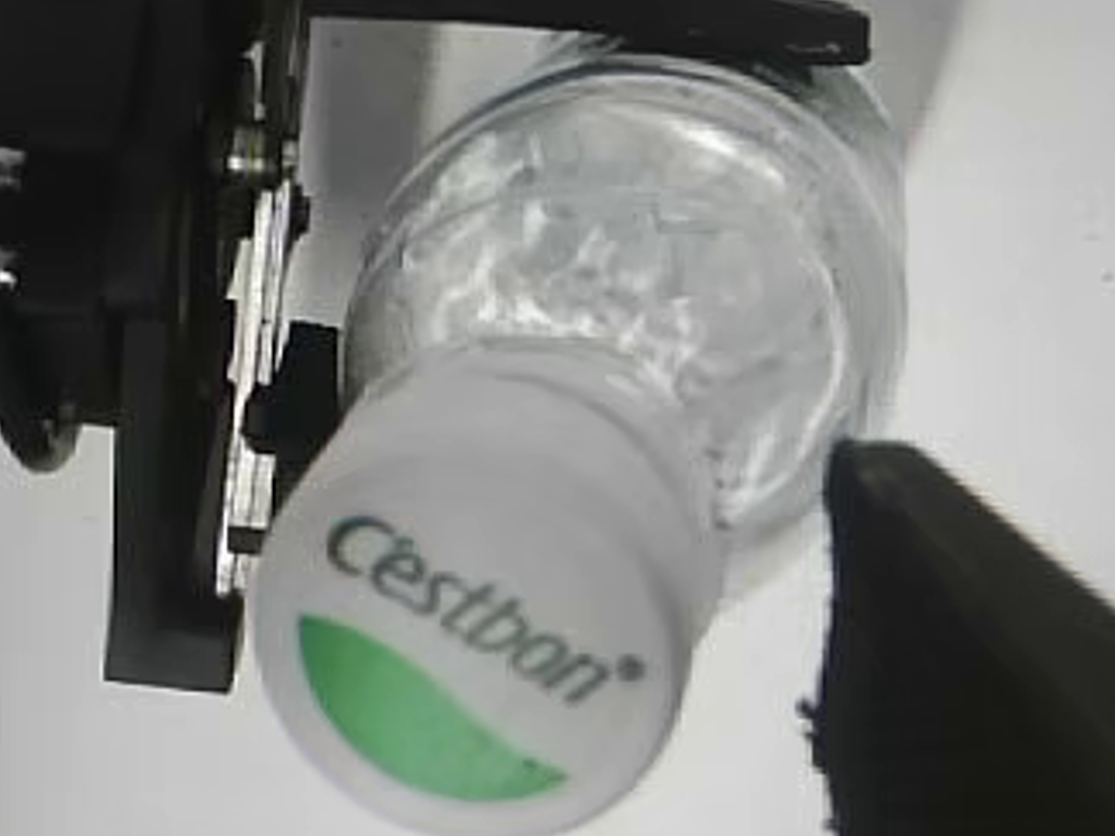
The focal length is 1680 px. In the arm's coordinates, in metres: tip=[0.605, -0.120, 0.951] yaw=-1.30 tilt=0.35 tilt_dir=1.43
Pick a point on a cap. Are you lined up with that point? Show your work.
Cap: pixel (493, 634)
Spot straight below the gripper: (404, 585)
Gap right in the picture ~ 0.007 m
Gap up in the picture ~ -0.001 m
Picture right, in the arm's axes = (cos(yaw), sin(yaw)) = (cos(-1.30), sin(-1.30)) = (0.267, -0.964)
Picture up, in the arm's axes = (-sin(yaw), cos(yaw)) = (0.964, 0.267)
Move = gap right * picture right + gap up * picture up = 0.007 * (0.267, -0.964) + (-0.001) * (0.964, 0.267) = (0.001, -0.007) m
Target = tip + move = (0.605, -0.120) + (0.001, -0.007) = (0.606, -0.127) m
Distance to move = sqrt(0.001**2 + (-0.007)**2) = 0.007 m
Lined up (within 0.02 m)? 0.007 < 0.02, so yes
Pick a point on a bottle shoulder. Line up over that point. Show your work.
Bottle shoulder: pixel (641, 259)
Spot straight below the gripper: (404, 585)
Gap right in the picture ~ 0.007 m
Gap up in the picture ~ 0.010 m
Picture right, in the arm's axes = (cos(yaw), sin(yaw)) = (cos(-1.30), sin(-1.30)) = (0.267, -0.964)
Picture up, in the arm's axes = (-sin(yaw), cos(yaw)) = (0.964, 0.267)
Move = gap right * picture right + gap up * picture up = 0.007 * (0.267, -0.964) + 0.010 * (0.964, 0.267) = (0.012, -0.004) m
Target = tip + move = (0.605, -0.120) + (0.012, -0.004) = (0.617, -0.124) m
Distance to move = sqrt(0.012**2 + (-0.004)**2) = 0.013 m
Lined up to begin with (within 0.02 m)? 0.013 < 0.02, so yes
